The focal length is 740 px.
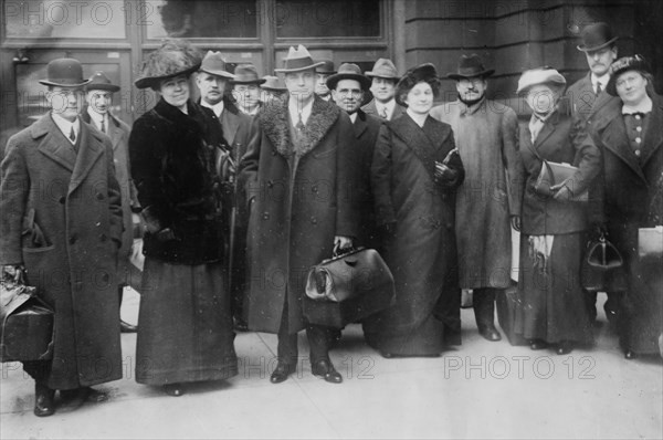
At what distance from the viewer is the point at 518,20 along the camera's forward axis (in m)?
8.17

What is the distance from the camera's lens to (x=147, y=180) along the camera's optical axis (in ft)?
14.6

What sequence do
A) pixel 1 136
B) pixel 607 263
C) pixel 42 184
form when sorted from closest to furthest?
pixel 42 184, pixel 607 263, pixel 1 136

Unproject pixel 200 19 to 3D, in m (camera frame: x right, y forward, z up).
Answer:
(-1.39, 7.83, 2.12)

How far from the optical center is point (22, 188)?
4.34 metres

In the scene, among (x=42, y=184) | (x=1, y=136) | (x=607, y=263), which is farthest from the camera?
(x=1, y=136)

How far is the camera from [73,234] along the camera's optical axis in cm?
444

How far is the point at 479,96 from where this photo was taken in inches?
223

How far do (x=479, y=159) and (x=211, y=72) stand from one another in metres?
2.21

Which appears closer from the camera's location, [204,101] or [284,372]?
[284,372]

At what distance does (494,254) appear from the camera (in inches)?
223

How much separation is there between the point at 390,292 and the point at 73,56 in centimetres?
446

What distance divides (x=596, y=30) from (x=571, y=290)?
2.02 m

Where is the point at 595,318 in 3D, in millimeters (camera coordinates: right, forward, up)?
(1994, 5594, -748)

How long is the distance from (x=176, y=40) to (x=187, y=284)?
153 centimetres

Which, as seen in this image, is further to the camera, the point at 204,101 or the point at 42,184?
the point at 204,101

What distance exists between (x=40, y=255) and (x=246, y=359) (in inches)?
68.4

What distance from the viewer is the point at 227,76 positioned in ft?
19.8

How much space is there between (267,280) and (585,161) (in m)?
2.37

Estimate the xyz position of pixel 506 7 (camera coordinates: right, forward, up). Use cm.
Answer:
(200, 845, 243)

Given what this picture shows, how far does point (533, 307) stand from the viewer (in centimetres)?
546

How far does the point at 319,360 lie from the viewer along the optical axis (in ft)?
16.2

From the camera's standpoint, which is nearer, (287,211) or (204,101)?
(287,211)
